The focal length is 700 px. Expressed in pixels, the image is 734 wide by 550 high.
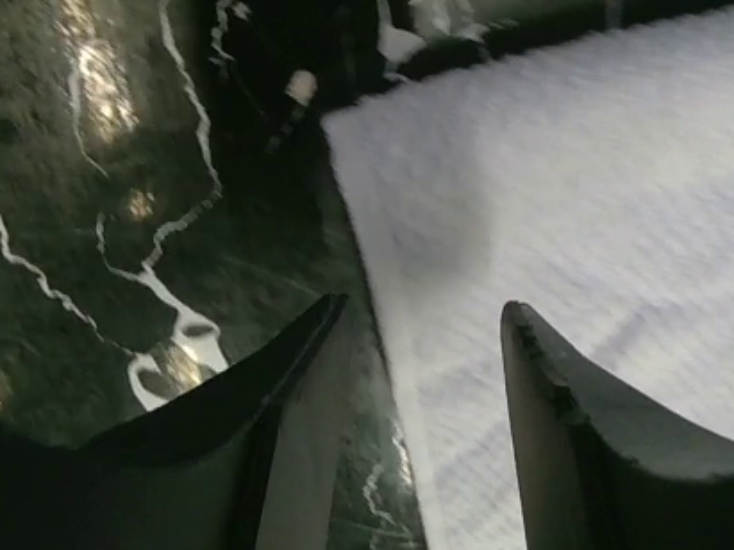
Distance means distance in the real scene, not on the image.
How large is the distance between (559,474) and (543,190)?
9.3cm

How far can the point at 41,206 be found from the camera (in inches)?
5.71

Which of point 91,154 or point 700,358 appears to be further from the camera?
point 700,358

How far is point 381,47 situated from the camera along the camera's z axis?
0.14 metres

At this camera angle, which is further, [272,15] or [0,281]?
[0,281]

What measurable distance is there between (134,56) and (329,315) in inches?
2.35

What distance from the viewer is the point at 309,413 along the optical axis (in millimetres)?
112

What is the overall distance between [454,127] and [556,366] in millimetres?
69

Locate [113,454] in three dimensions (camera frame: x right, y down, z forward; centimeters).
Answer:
(-2.4, 1.7, 7.0)

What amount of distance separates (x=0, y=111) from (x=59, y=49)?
0.056ft

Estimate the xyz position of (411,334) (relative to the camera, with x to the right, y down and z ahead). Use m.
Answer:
(0.012, 0.016, 0.190)

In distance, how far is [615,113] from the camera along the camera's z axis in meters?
0.16

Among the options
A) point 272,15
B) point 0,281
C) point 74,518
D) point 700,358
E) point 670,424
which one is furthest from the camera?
point 700,358

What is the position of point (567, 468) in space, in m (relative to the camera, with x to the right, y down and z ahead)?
(0.025, 0.024, 0.086)

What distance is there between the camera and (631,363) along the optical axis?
196 millimetres

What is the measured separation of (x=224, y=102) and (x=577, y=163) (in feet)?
0.28

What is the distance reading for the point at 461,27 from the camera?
0.14 meters

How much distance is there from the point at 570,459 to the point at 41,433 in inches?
5.71

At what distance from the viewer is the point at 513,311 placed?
14.5 cm

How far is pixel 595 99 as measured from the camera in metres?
0.16

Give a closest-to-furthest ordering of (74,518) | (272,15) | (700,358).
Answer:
1. (74,518)
2. (272,15)
3. (700,358)

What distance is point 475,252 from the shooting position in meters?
0.18

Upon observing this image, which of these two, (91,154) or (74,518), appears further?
(91,154)
